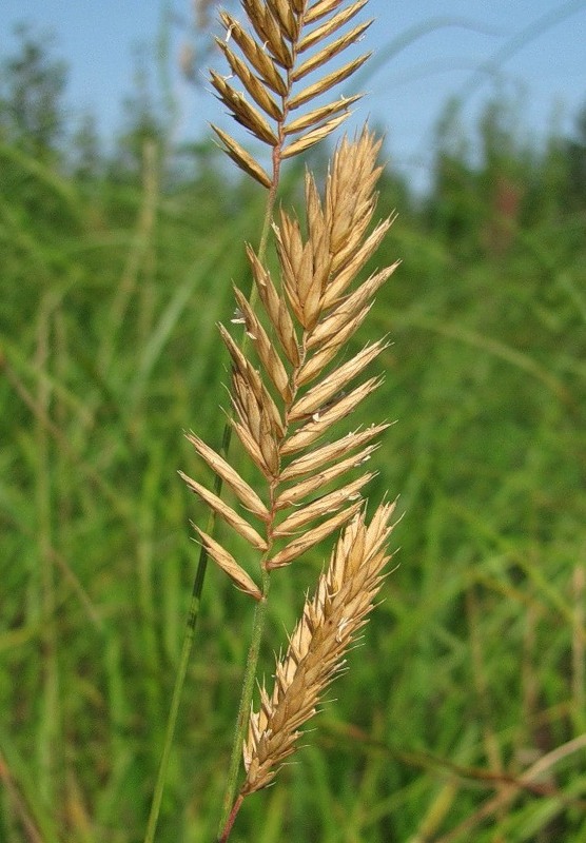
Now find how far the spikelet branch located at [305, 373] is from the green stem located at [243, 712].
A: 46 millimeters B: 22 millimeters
A
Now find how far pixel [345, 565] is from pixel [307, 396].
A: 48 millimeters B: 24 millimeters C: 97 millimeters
B
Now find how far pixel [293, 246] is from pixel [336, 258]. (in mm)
6 millimeters.
